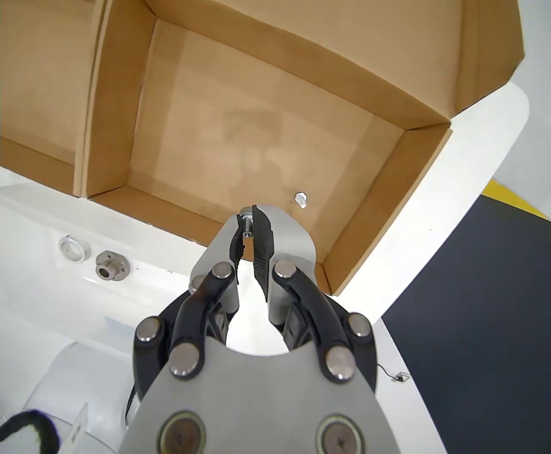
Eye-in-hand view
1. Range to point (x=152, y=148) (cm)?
26.2 centimeters.
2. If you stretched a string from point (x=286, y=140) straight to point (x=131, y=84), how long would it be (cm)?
18.1 centimeters.
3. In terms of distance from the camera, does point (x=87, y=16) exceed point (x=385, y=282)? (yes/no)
No.
